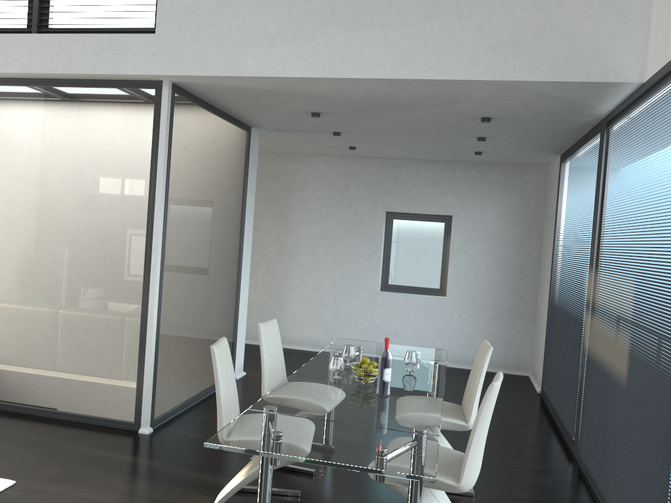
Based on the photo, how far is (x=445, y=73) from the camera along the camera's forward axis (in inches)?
151

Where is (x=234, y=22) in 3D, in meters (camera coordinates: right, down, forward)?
(-0.71, -1.63, 4.13)

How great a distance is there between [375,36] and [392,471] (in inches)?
112

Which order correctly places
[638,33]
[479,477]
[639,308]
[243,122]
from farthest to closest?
1. [243,122]
2. [479,477]
3. [638,33]
4. [639,308]

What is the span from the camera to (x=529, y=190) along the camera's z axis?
7.45 metres

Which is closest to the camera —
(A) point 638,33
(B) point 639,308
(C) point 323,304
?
(B) point 639,308

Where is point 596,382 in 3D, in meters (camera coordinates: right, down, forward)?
(1.88, 0.94, 4.17)

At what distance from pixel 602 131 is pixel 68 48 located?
4.18 metres

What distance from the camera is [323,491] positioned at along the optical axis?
12.1ft

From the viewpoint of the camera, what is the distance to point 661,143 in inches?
129

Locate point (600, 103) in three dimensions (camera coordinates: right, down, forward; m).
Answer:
(1.90, -1.06, 4.16)

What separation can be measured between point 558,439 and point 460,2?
12.0ft

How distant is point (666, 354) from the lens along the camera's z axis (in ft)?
9.46

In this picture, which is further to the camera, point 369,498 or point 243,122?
point 243,122

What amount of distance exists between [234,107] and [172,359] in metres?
2.26

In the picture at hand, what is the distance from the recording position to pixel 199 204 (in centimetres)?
509

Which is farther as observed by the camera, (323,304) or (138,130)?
(323,304)

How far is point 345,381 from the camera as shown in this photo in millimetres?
3551

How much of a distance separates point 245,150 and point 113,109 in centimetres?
173

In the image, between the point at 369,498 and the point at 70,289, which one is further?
the point at 70,289

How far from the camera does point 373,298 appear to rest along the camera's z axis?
788 centimetres

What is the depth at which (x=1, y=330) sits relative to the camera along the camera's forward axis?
15.5 feet

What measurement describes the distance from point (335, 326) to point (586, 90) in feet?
16.2
